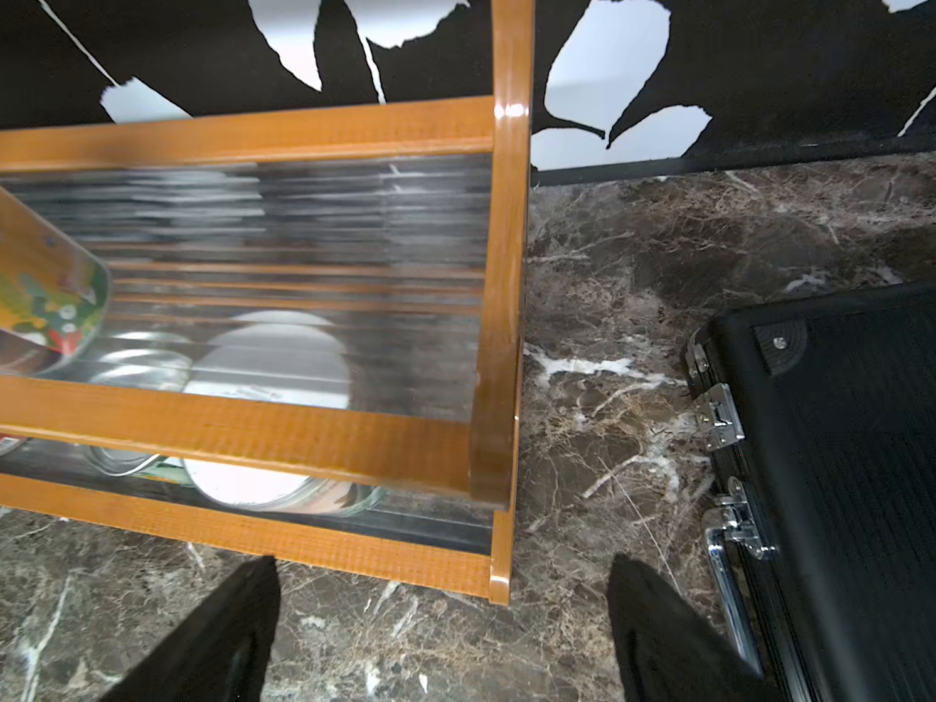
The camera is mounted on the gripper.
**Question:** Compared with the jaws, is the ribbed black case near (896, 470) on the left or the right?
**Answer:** right

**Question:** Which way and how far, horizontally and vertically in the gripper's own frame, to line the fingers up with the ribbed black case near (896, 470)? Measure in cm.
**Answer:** 20.1 to the right; 4.4 down

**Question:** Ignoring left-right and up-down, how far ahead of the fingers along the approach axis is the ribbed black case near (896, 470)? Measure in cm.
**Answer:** 7.9

